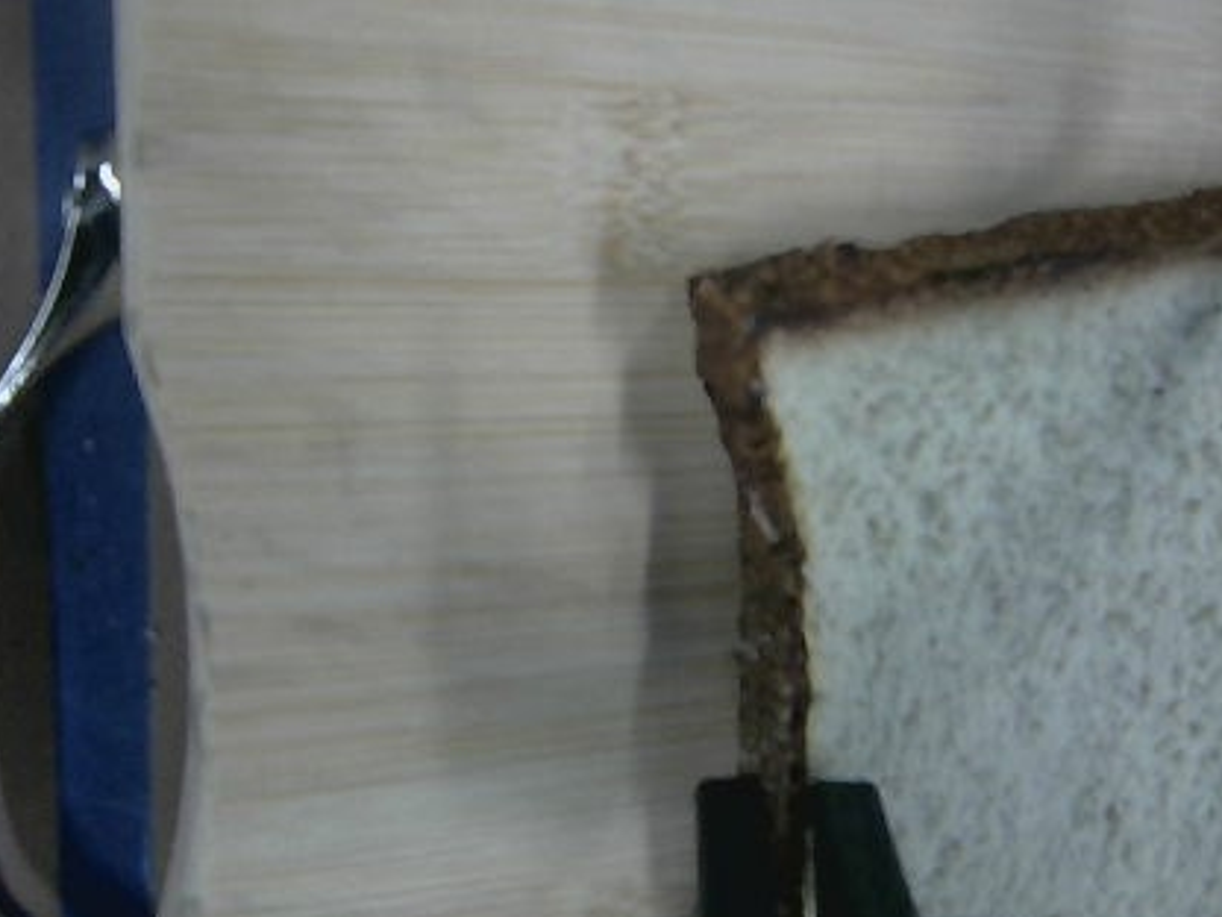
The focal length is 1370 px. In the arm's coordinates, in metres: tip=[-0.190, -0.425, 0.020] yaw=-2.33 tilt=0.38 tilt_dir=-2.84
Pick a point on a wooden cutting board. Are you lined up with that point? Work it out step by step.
Wooden cutting board: pixel (627, 24)
Where the gripper would land: (757, 816)
Gap right in the image ≈ -0.014 m
Gap up in the image ≈ 0.095 m
Image right, in the arm's axes = (cos(yaw), sin(yaw)) = (cos(-2.33), sin(-2.33)) = (-0.688, -0.725)
Image up, in the arm's axes = (-sin(yaw), cos(yaw)) = (0.725, -0.688)
Move = gap right * image right + gap up * image up = -0.014 * (-0.688, -0.725) + 0.095 * (0.725, -0.688) = (0.079, -0.055) m
New position = tip + move = (-0.190, -0.425) + (0.079, -0.055) = (-0.111, -0.480) m
Length of the move = sqrt(0.079^2 + (-0.055)^2) = 0.096 m
Lined up (within 0.02 m)? 0.096 >= 0.02, so no
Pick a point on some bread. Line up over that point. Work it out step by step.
Bread: pixel (1126, 551)
Where the gripper would land: (757, 816)
Gap right in the image ≈ 0.041 m
Gap up in the image ≈ 0.034 m
Image right, in the arm's axes = (cos(yaw), sin(yaw)) = (cos(-2.33), sin(-2.33)) = (-0.688, -0.725)
Image up, in the arm's axes = (-sin(yaw), cos(yaw)) = (0.725, -0.688)
Move = gap right * image right + gap up * image up = 0.041 * (-0.688, -0.725) + 0.034 * (0.725, -0.688) = (-0.004, -0.053) m
New position = tip + move = (-0.190, -0.425) + (-0.004, -0.053) = (-0.194, -0.478) m
Length of the move = sqrt((-0.004)^2 + (-0.053)^2) = 0.053 m
Lined up to begin with (within 0.02 m)? 0.053 >= 0.02, so no
